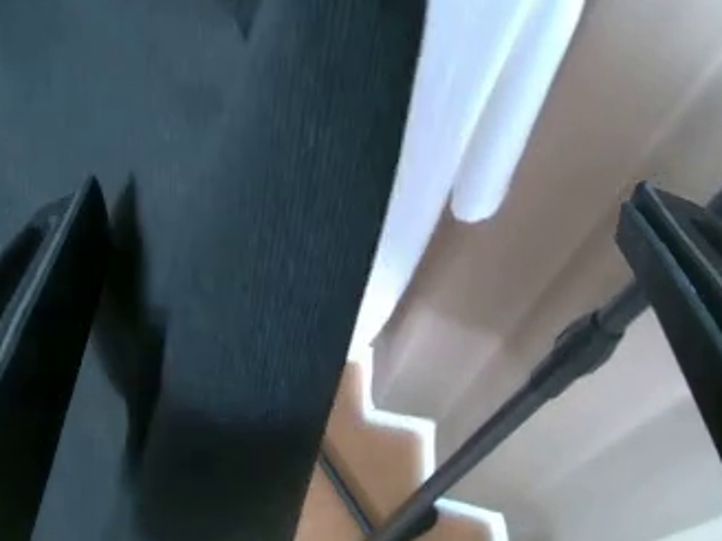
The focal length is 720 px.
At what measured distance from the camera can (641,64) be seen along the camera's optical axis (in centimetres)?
70.3

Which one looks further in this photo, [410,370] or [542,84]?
[410,370]

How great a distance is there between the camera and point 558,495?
3.643 feet

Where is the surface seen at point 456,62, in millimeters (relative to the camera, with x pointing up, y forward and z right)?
(190, 648, 86)

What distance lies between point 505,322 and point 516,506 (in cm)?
36.0

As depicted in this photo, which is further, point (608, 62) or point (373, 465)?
point (373, 465)

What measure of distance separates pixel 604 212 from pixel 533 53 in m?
0.269

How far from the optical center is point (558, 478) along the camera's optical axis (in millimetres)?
1102

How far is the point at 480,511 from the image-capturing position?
1267 mm

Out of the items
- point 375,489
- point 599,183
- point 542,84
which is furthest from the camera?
point 375,489

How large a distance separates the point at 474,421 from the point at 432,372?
101 millimetres

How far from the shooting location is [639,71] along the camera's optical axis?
70.8cm

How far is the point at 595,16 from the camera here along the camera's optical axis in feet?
2.265

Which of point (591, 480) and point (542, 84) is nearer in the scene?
point (542, 84)

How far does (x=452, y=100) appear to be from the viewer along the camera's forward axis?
2.228ft

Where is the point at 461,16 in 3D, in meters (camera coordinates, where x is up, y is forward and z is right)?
(0.220, 0.612, 0.086)

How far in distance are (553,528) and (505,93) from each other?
2.463ft

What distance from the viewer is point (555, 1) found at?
588mm

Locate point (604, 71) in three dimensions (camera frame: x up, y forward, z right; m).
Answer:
(0.203, 0.729, 0.245)

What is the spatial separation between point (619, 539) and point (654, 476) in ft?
0.458

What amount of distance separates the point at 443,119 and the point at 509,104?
0.068 m

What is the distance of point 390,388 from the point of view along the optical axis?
1.283 m

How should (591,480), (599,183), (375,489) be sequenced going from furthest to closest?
(375,489), (591,480), (599,183)
